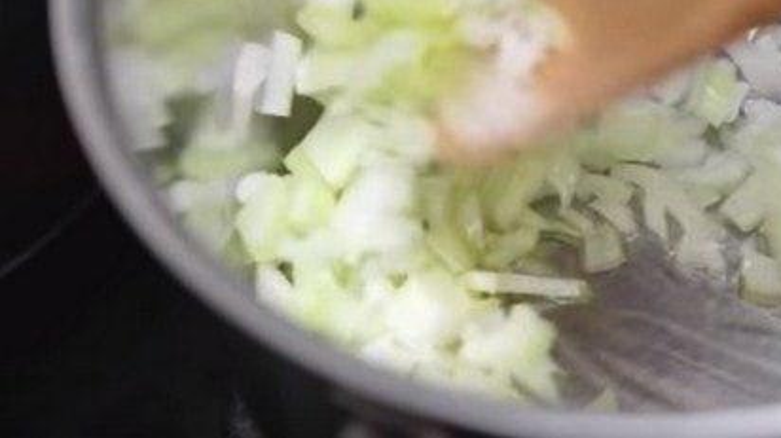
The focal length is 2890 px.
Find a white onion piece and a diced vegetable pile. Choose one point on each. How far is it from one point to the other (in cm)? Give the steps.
White onion piece: at (526, 285), depth ≈ 45.9 cm
Diced vegetable pile: at (592, 190), depth ≈ 47.7 cm
Difference across the image ≈ 1.7 cm
Depth difference = 47.7 - 45.9 = 1.8 cm
Straight-line distance = √(difference across the image² + depth difference²) = √(1.7² + 1.8²) = 2.5 cm
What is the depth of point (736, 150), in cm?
48.4
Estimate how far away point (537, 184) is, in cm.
47.3
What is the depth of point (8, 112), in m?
0.417
